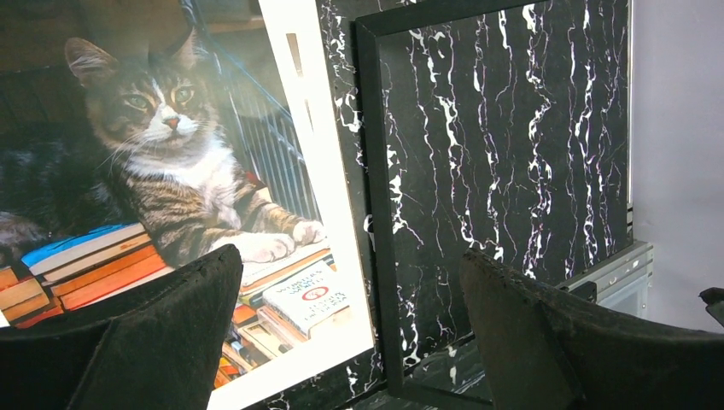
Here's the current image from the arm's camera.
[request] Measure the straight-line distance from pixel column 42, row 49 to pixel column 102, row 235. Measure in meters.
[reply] roughly 0.144 meters
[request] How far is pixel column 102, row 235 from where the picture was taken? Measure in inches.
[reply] roughly 11.8 inches
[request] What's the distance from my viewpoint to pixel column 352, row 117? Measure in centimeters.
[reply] roughly 39.1 centimeters
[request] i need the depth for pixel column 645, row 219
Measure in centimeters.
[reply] roughly 71.9 centimeters
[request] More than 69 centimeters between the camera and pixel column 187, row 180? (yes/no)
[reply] no
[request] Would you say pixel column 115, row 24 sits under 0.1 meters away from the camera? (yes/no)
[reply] no
